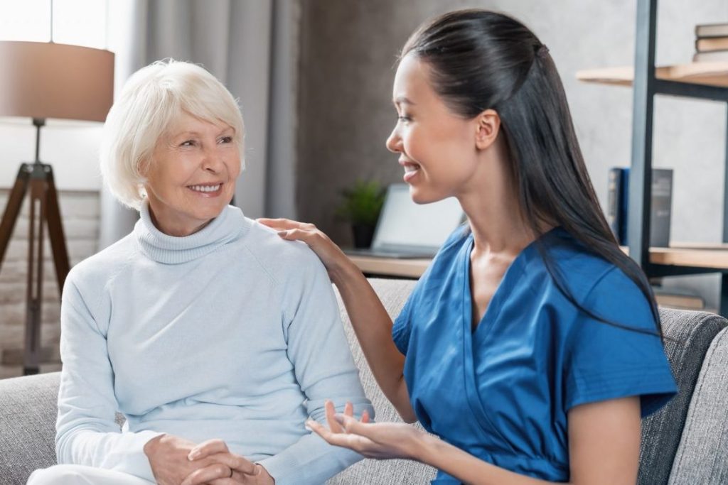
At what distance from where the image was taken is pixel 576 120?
331 cm

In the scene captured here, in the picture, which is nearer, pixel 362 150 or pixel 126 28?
pixel 126 28

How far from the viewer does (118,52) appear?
3.37m

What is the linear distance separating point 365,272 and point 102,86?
3.63ft

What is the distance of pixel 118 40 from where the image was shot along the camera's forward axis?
337cm

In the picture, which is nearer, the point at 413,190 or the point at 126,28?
the point at 413,190

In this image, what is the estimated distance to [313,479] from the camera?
56.3 inches

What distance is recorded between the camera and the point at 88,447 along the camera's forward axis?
1.45 metres

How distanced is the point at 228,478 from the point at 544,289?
21.0 inches

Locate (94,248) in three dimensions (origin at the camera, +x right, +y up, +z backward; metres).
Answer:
(-1.01, -0.02, -3.51)

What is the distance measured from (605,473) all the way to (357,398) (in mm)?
496

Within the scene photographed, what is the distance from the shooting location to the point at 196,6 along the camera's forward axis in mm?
3609

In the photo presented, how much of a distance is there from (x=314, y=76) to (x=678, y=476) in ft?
10.5

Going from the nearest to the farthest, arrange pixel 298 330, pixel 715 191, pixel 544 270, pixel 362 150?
1. pixel 544 270
2. pixel 298 330
3. pixel 715 191
4. pixel 362 150

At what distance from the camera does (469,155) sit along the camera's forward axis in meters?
1.16

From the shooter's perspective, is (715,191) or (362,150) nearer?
(715,191)

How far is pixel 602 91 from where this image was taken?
3.22 m

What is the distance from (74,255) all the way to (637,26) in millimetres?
2200

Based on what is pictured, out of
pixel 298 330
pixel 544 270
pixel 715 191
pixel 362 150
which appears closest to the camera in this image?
pixel 544 270

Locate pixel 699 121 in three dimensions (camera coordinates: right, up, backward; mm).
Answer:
(1062, 382, -2953)

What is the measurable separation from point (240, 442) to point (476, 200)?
0.56 meters

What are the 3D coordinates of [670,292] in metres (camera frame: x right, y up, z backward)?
(0.97, -0.16, -2.96)

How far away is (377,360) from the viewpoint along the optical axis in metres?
1.49
